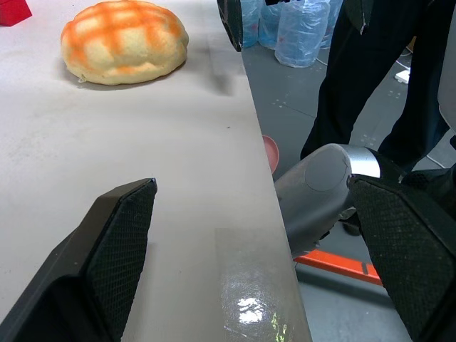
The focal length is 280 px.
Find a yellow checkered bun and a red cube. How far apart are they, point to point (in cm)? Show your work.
Yellow checkered bun: at (124, 41), depth ≈ 18.6 cm
Red cube: at (13, 11), depth ≈ 26.0 cm
Offset in the image plane ≈ 14.6 cm
Depth offset = 26.0 − 18.6 = 7.4 cm
Total distance = √(offset in the image plane² + depth offset²) = √(14.6² + 7.4²) = 16.4 cm
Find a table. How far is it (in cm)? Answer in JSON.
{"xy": [142, 156], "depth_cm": 15.5}
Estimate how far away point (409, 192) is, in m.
0.076
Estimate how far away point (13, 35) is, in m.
0.249
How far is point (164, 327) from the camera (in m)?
0.099
